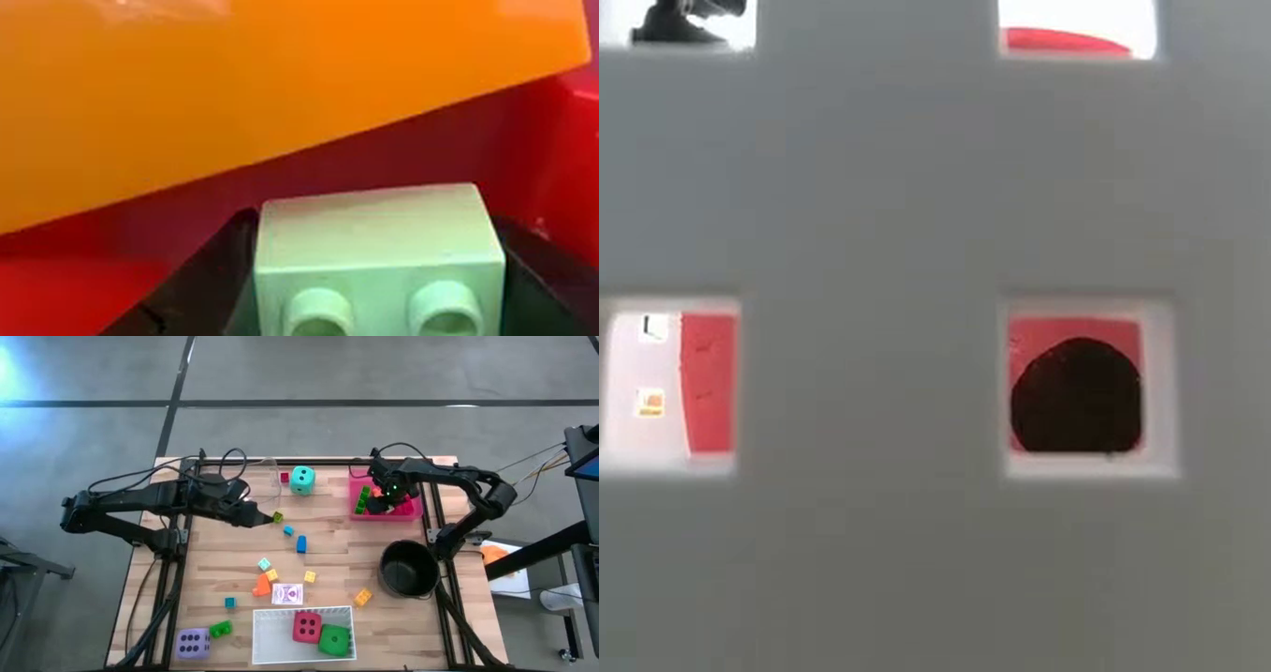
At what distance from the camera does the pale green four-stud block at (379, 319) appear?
The camera is separated from the pale green four-stud block at (379, 319) by 0.089 m.
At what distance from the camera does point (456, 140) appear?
The camera is separated from point (456, 140) by 0.121 m.
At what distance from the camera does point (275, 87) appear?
The camera is separated from point (275, 87) by 0.081 m.
